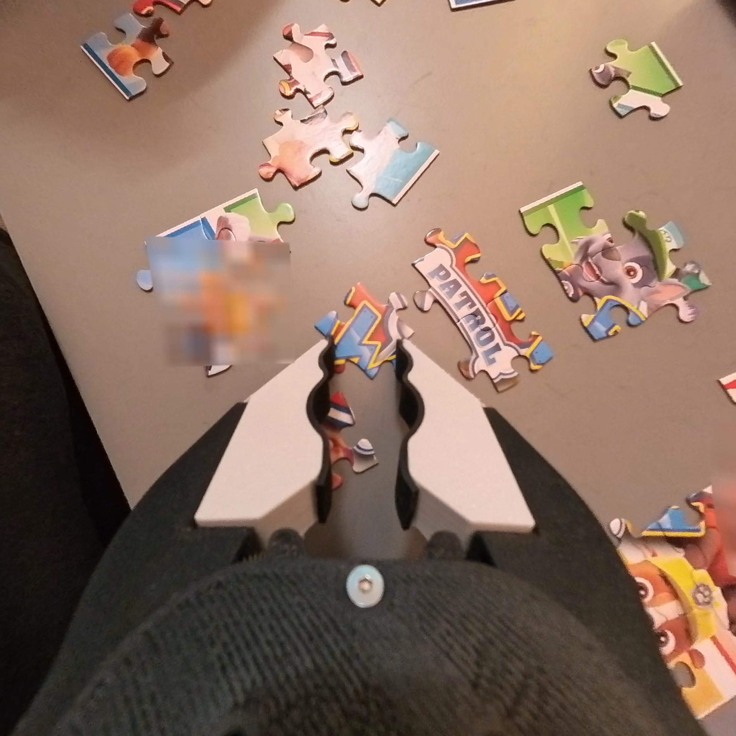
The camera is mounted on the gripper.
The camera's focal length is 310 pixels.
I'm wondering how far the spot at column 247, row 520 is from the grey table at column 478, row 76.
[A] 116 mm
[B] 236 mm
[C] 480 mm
[B] 236 mm
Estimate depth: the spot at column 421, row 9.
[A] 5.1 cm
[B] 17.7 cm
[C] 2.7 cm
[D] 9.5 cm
[B] 17.7 cm
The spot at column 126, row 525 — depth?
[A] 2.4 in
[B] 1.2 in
[A] 2.4 in
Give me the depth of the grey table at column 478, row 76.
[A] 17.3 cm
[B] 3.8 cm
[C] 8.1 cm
[A] 17.3 cm
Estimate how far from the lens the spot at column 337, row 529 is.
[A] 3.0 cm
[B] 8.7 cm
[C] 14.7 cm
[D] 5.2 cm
[C] 14.7 cm
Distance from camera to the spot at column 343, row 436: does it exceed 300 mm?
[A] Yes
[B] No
[B] No
